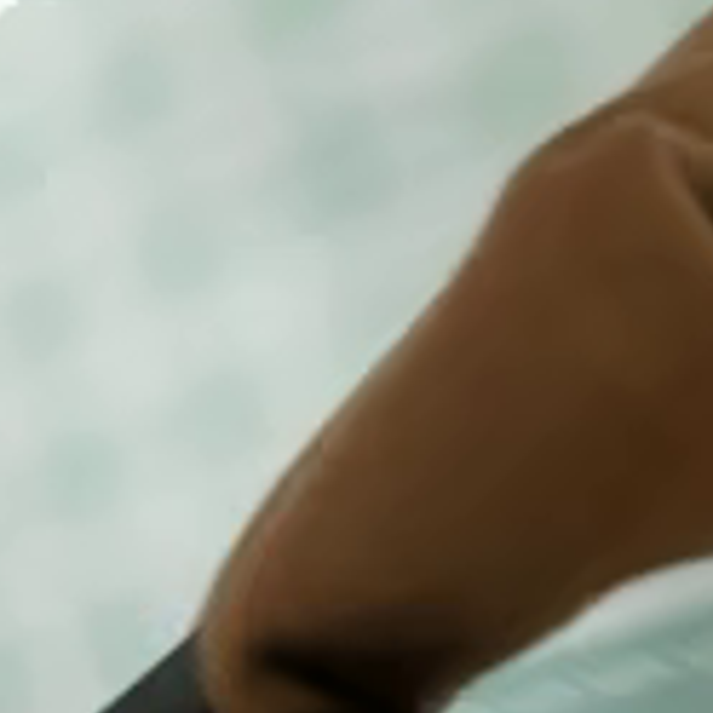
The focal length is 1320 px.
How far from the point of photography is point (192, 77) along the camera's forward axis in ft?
1.906

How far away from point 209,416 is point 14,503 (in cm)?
11.7

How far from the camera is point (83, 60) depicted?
605 millimetres

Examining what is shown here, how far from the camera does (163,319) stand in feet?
1.917

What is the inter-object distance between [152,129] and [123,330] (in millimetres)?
91

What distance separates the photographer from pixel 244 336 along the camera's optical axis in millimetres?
568

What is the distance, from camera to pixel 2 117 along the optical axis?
62.4 centimetres

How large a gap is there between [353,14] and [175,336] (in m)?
0.157

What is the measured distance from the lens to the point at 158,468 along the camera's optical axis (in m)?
0.586

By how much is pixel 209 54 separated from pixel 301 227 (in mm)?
90

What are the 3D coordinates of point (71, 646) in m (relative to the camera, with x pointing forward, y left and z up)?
(0.609, 0.134, -0.137)

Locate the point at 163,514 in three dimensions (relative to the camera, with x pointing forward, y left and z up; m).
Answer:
(0.586, 0.087, -0.071)

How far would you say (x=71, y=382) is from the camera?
60.5 centimetres

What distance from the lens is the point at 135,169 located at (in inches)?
23.32

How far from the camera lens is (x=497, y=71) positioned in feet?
1.706

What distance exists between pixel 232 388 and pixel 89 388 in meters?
0.076

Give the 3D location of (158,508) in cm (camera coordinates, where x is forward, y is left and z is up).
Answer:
(58.7, 8.9, -6.9)

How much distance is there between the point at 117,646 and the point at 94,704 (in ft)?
0.100
